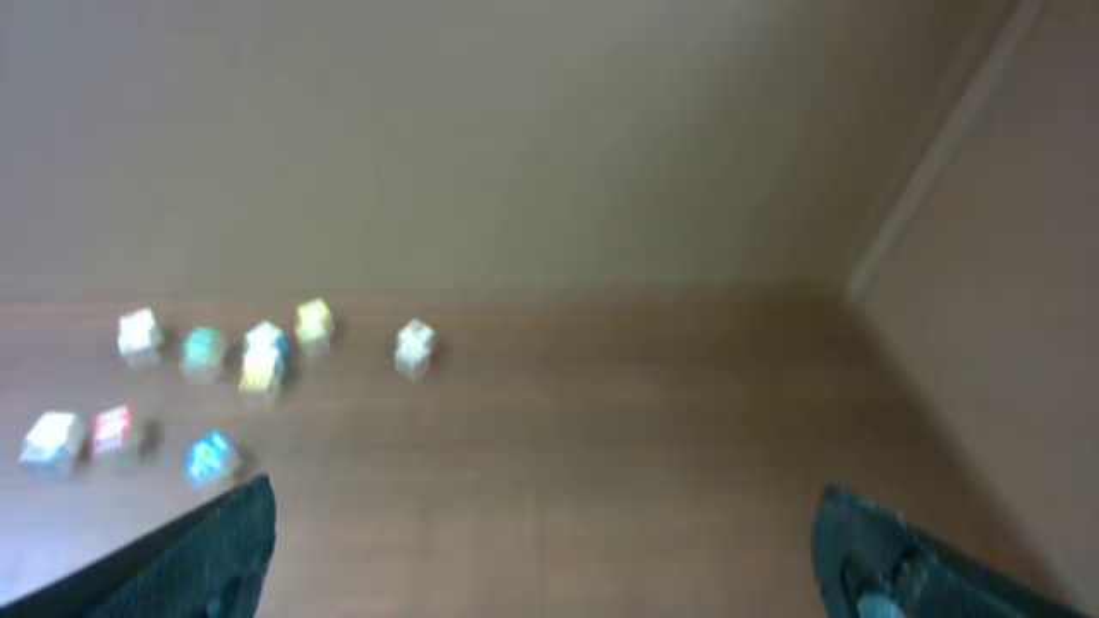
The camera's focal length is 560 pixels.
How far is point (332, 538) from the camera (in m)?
0.49
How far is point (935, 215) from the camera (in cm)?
65.5
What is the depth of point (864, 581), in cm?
8.0
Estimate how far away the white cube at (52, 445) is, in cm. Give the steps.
True size ≈ 5.7 cm
Endpoints: (45, 472), (63, 413)
Size in the image = √((63 − 45)² + (472 − 413)²) = 62 px
Depth = focal length × true size / size in the image = 560 × 5.7 / 62 = 51.5 cm
